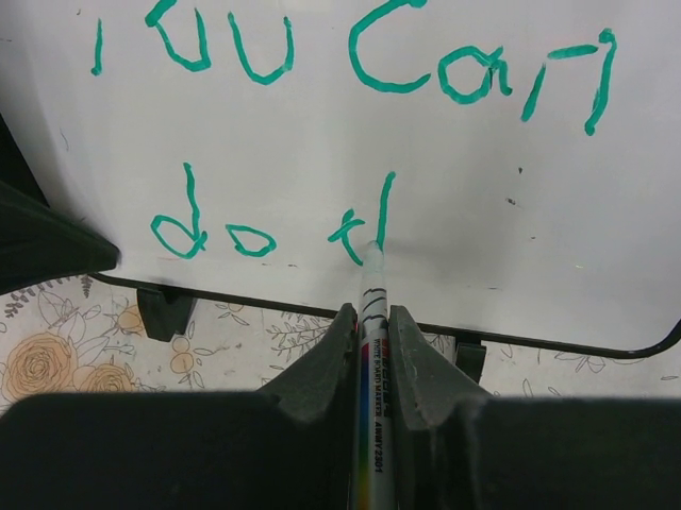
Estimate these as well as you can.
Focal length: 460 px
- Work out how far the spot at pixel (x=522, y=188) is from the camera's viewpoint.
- 170 millimeters
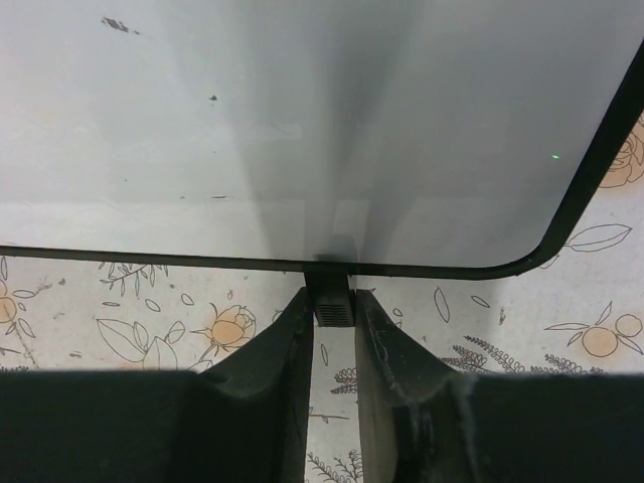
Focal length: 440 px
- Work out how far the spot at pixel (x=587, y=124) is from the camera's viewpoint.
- 79 millimeters
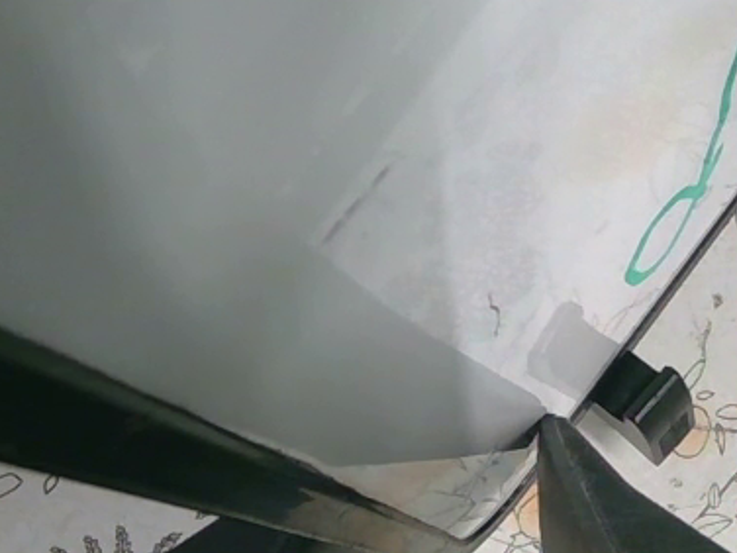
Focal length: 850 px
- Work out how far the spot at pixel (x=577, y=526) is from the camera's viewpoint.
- 93 millimeters
